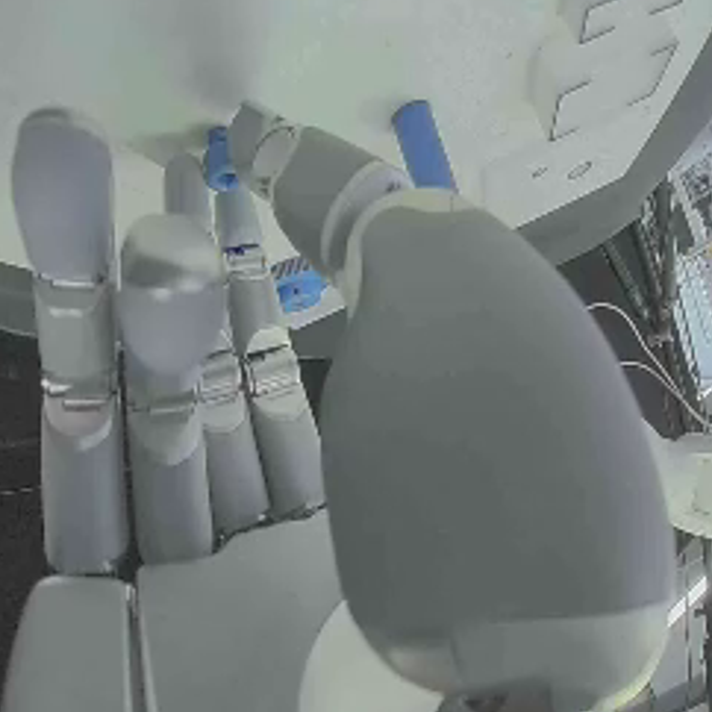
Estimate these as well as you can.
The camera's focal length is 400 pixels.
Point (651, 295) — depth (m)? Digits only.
0.693
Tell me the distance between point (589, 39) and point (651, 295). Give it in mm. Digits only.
766
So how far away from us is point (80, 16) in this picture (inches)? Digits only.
2.6
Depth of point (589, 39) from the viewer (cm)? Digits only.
12.3
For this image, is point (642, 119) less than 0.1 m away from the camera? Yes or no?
No
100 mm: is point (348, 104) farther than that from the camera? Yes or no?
Yes
